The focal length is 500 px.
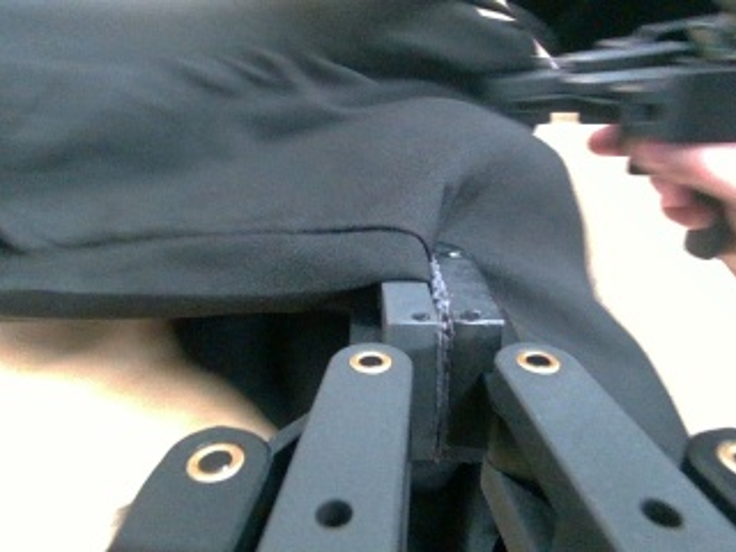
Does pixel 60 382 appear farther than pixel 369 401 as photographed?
Yes

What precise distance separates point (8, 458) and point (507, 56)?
0.804 feet

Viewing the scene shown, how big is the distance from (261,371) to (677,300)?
329 millimetres

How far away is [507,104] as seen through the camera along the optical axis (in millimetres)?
232

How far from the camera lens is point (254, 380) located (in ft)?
0.626

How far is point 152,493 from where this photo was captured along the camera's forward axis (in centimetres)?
5.3

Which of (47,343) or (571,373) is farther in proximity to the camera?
(47,343)

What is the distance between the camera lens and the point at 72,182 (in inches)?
7.46

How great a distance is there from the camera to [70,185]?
189 millimetres

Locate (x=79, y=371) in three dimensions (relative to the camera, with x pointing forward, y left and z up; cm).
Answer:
(16.7, 9.7, -3.2)

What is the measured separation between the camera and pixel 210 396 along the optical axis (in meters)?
0.183

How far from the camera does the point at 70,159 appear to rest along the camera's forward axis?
193mm

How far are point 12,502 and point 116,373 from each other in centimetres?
4.5

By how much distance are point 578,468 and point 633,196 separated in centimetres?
41.9

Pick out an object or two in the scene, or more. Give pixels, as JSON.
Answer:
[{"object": "garment", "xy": [231, 173]}]

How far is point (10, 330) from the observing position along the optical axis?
6.42 inches

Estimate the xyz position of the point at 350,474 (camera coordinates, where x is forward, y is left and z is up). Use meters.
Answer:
(0.054, 0.002, -0.022)

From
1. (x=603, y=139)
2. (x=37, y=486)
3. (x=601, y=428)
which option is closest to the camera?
(x=601, y=428)
